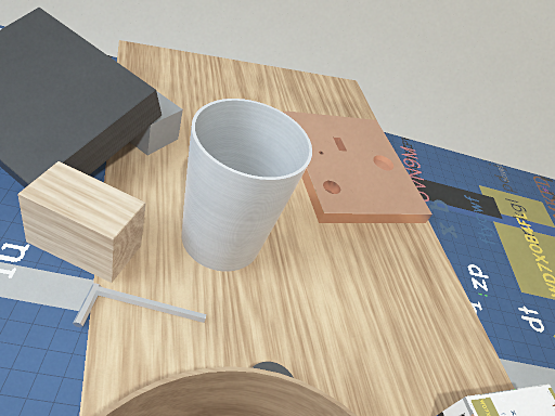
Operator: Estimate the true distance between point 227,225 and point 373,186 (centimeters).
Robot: 19 centimeters
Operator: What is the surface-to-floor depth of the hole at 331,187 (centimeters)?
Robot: 1 centimeter
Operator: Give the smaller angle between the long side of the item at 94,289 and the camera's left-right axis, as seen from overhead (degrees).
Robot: 7 deg
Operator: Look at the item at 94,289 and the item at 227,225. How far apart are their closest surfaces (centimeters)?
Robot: 4 centimeters
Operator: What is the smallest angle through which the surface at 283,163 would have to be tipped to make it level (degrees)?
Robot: 86 deg
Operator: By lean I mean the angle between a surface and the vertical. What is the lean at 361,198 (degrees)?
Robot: 90 deg
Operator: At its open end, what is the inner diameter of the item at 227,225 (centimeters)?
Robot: 7 centimeters
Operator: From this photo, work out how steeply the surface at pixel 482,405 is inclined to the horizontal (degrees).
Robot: 0 deg
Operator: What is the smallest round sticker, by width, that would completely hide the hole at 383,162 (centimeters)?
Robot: 2 centimeters
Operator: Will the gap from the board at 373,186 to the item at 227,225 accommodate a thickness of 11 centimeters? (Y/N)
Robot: N
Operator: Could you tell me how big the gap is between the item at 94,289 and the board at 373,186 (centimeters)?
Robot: 14 centimeters
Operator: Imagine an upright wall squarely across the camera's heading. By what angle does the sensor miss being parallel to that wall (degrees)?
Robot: 44 deg
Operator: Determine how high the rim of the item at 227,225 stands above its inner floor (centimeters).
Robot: 9 centimeters
